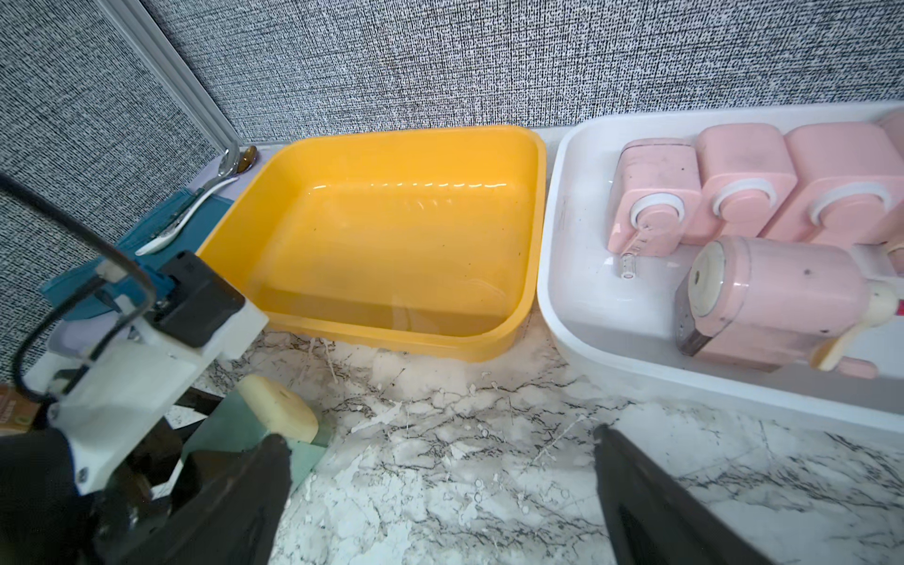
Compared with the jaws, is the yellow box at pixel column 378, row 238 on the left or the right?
left
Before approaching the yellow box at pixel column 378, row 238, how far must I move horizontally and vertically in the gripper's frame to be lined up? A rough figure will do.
left 3 inches; down 2 inches
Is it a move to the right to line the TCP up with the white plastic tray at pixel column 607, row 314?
yes
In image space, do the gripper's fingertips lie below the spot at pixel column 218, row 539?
no
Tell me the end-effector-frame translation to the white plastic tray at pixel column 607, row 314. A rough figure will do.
right 6 inches; down 3 inches; forward 7 inches
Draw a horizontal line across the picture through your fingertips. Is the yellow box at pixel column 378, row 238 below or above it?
above
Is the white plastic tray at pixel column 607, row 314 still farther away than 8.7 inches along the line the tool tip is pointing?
no
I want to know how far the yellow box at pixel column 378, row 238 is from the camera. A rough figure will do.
16 inches
